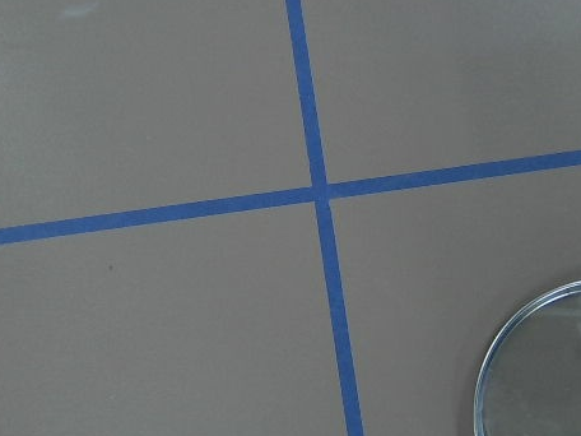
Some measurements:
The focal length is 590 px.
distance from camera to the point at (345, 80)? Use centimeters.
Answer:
39.8
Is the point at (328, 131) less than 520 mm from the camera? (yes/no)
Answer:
Yes
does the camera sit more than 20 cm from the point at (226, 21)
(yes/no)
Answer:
Yes
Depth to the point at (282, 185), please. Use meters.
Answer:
0.392
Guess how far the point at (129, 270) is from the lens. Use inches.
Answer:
15.3
